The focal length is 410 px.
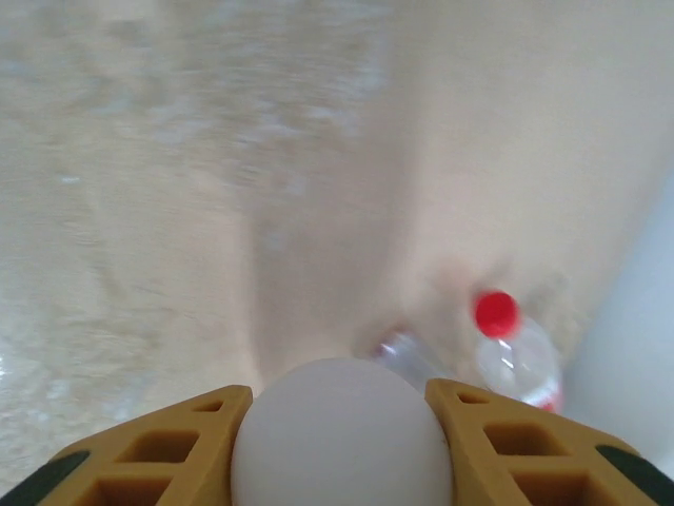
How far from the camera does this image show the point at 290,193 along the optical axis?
0.168 metres

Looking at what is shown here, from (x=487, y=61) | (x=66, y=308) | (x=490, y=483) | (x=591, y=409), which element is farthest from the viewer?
(x=591, y=409)

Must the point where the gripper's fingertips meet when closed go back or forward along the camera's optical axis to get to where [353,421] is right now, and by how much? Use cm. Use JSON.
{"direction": "back", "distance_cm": 2.1}

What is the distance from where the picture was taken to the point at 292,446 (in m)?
0.069

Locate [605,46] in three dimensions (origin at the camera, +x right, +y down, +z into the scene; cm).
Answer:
(15.3, -11.4, 22.7)

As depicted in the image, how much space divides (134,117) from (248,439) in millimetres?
100

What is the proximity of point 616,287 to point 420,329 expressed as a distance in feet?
1.219

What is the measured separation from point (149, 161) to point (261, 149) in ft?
0.128

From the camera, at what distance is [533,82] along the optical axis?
211 millimetres

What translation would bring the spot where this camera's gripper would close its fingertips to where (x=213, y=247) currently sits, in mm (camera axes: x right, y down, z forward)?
(-48, -35, 69)

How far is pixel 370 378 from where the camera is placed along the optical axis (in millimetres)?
80

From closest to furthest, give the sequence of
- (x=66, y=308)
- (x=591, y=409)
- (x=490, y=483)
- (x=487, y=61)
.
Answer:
(x=490, y=483)
(x=66, y=308)
(x=487, y=61)
(x=591, y=409)

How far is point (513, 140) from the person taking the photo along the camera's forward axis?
0.230 meters

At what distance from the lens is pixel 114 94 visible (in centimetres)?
11.6

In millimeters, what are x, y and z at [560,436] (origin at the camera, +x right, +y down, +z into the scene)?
(36, 29, 64)

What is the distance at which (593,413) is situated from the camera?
2.396 ft

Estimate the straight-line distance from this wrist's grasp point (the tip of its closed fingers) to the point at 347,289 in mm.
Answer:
130

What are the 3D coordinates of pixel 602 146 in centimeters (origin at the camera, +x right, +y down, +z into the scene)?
(19.3, -7.4, 29.0)

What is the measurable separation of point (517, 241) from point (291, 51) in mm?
231

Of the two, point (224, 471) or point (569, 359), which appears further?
point (569, 359)

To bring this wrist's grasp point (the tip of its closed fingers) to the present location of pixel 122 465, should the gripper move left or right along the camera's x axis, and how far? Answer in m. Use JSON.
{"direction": "left", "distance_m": 0.032}

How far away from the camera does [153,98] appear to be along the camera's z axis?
12.2 centimetres

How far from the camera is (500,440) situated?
70 millimetres

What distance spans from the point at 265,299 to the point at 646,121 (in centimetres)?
31.4

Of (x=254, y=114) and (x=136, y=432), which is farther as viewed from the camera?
(x=254, y=114)

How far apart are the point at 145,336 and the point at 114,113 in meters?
0.092

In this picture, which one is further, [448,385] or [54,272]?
[54,272]
